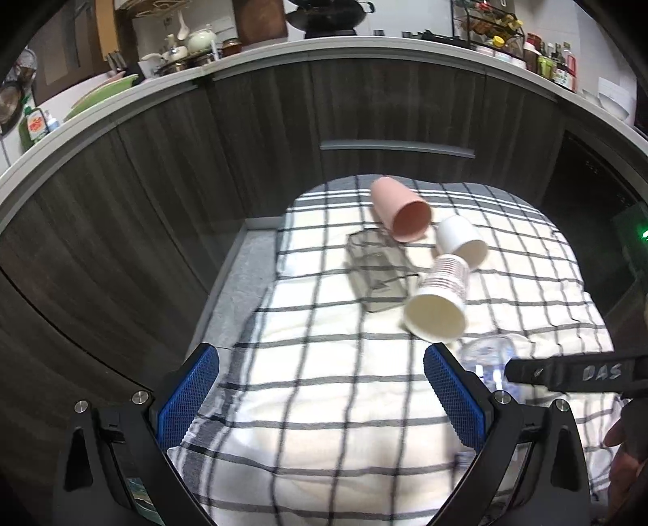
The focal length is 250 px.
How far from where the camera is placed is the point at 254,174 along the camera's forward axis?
0.943 metres

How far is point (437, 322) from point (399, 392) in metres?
0.085

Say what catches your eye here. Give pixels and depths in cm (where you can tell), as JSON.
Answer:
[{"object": "checked cloth", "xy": [324, 404], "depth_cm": 22.9}, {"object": "pink cup", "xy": [400, 211]}, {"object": "clear square glass", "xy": [376, 271]}, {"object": "patterned paper cup", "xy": [439, 295], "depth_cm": 22.1}, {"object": "white cup", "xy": [462, 240], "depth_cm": 27.8}]

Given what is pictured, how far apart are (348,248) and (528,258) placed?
1.070ft

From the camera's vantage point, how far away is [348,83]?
24.69 inches

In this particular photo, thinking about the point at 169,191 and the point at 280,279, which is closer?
the point at 280,279

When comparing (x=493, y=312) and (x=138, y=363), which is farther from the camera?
(x=138, y=363)

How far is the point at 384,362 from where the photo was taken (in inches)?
9.94

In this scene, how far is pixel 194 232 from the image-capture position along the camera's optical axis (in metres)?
0.739

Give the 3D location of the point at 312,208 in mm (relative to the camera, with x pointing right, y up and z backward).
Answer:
(-17, 123, -450)

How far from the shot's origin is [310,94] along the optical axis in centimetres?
67.3

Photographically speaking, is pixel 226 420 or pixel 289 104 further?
pixel 289 104

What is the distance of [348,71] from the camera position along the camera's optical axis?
592mm

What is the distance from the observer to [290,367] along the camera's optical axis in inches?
10.22

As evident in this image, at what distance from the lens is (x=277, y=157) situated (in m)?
0.875

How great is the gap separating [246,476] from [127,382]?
0.472 meters

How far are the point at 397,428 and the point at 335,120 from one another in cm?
87.1

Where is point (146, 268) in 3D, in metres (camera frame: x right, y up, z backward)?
(-0.452, 0.017, -0.526)
